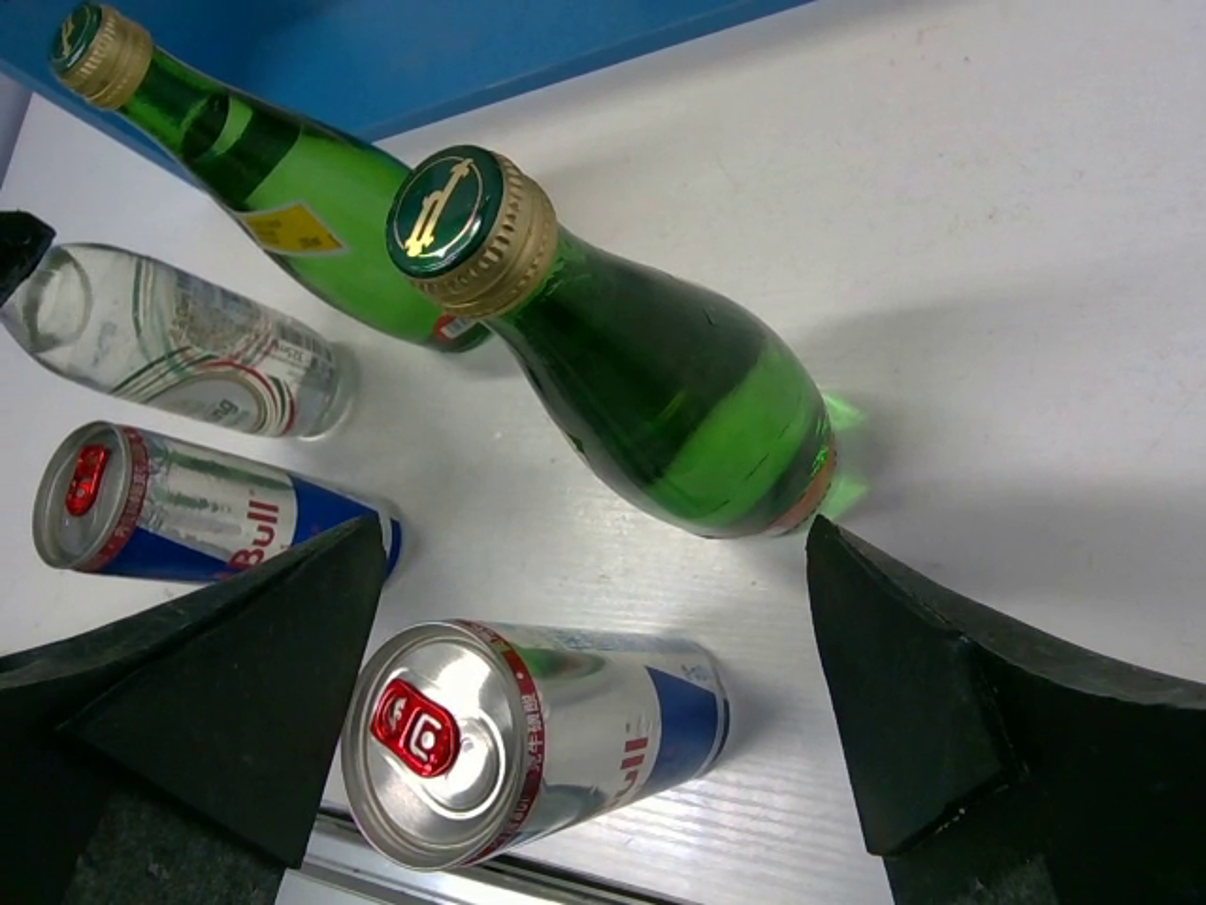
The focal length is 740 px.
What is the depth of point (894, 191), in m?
0.286
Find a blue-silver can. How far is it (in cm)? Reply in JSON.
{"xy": [140, 504], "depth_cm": 24.6}
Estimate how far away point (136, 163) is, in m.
0.578
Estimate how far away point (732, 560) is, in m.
0.279
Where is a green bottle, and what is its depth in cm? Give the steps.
Location: (688, 406)
Endpoints: (560, 425), (657, 272)
Size in the image = sqrt((657 - 560)**2 + (425 - 272)**2) = 181 px
True size ~ 4.1 cm
Depth = focal length * true size / size in the image = 740 * 4.1 / 181 = 16.8 cm
